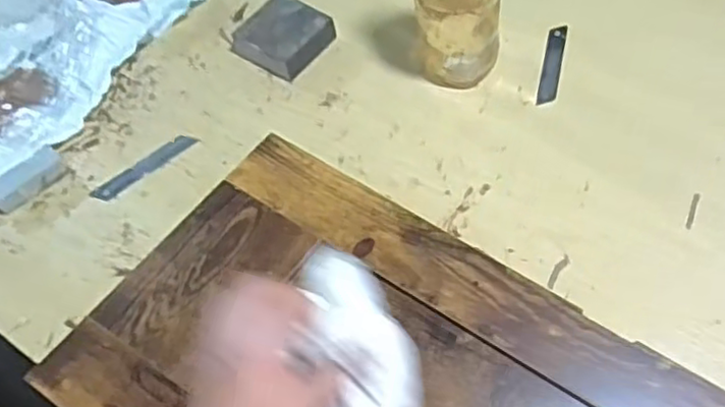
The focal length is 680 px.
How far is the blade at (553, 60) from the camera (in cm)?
64.5
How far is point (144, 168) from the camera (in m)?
0.604
